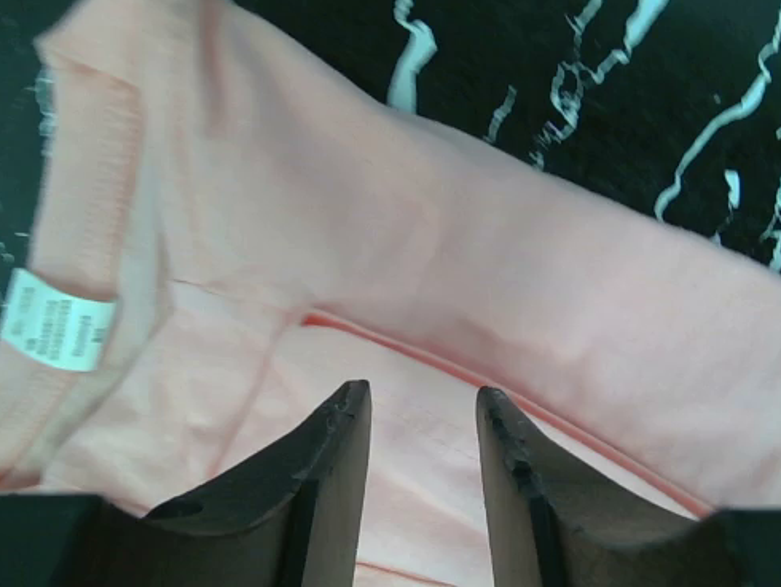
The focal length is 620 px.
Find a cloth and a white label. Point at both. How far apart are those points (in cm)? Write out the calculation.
Cloth: at (295, 238), depth ≈ 19.1 cm
White label: at (58, 327), depth ≈ 20.1 cm
Gap in the image plane ≈ 8.5 cm
Depth gap = 20.1 − 19.1 = 1.0 cm
Distance = √(gap in the image plane² + depth gap²) = √(8.5² + 1.0²) = 8.6 cm
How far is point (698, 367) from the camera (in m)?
0.205
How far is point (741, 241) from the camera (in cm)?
20.2
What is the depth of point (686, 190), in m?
0.198
